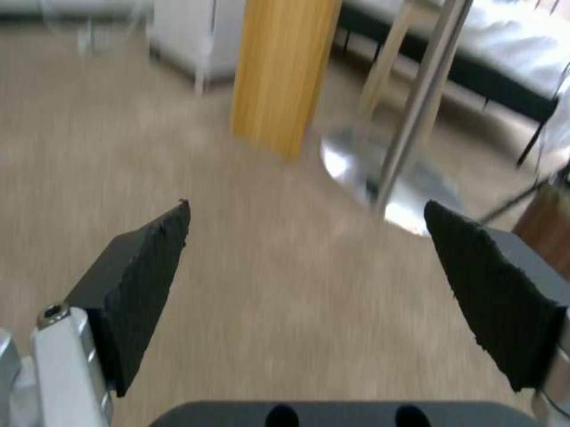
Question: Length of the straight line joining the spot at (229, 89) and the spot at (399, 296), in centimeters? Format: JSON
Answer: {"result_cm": 89.9}

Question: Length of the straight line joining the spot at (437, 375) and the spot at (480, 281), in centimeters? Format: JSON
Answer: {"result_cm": 52.6}

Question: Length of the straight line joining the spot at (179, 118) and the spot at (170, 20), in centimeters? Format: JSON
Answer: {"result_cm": 33.4}

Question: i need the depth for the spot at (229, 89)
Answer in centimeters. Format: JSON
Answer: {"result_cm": 118.3}

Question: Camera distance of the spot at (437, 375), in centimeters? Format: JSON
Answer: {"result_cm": 52.4}

